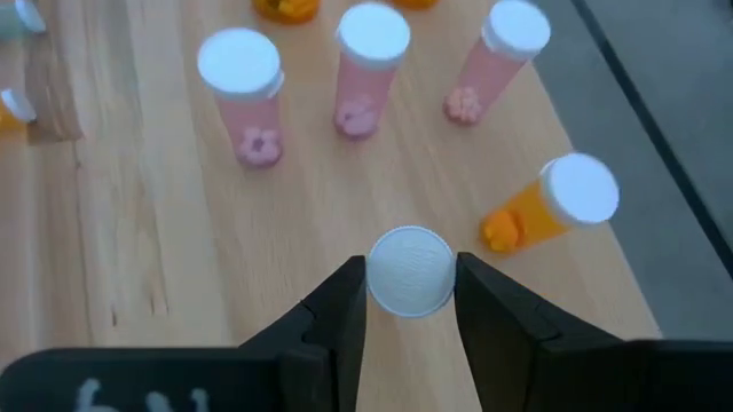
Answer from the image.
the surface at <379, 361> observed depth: 0.156 m
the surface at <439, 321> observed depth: 0.165 m
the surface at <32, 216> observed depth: 0.286 m
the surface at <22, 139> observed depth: 0.304 m
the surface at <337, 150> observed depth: 0.184 m
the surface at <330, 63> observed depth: 0.200 m
